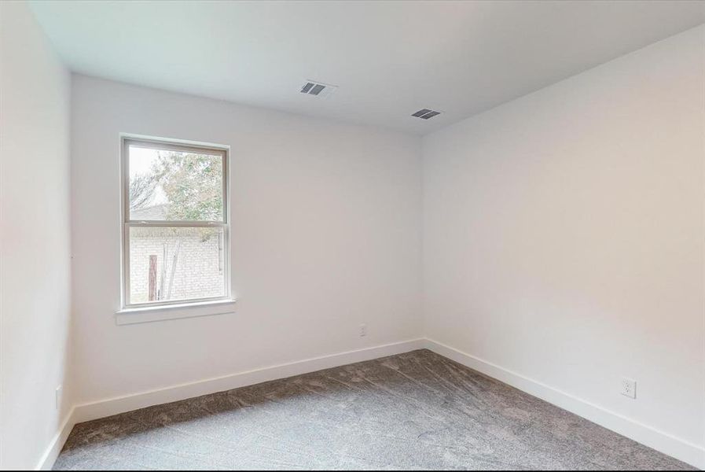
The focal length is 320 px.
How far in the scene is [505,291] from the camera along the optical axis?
2.96 metres

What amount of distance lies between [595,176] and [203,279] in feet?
10.4

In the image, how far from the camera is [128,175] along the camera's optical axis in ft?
8.32

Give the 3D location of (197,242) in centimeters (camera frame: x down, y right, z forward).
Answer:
(6, -133, 277)

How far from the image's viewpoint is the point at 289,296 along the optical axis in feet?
10.2

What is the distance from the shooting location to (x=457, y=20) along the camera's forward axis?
1794mm

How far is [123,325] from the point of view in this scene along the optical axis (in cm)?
245

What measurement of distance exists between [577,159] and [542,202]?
400 mm

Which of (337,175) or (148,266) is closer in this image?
(148,266)

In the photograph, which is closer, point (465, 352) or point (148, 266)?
point (148, 266)

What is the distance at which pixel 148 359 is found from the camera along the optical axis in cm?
252

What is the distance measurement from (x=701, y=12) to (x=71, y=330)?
14.2ft

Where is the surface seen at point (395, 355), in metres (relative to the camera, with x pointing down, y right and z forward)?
(1.34, 0.49, 3.64)

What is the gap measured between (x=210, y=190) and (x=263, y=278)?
2.99 ft

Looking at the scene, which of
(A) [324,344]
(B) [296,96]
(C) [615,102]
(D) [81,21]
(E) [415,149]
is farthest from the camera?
(E) [415,149]

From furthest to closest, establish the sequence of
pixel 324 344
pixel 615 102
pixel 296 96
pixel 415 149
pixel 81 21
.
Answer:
pixel 415 149, pixel 324 344, pixel 296 96, pixel 615 102, pixel 81 21

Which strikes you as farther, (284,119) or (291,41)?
(284,119)

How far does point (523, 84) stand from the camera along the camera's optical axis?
2.56m

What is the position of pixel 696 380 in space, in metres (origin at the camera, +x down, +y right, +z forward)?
(0.83, 1.99, 1.86)

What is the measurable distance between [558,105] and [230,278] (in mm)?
3041

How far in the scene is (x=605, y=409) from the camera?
7.29 ft

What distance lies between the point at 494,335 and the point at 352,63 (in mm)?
2655

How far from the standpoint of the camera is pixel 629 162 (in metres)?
2.15
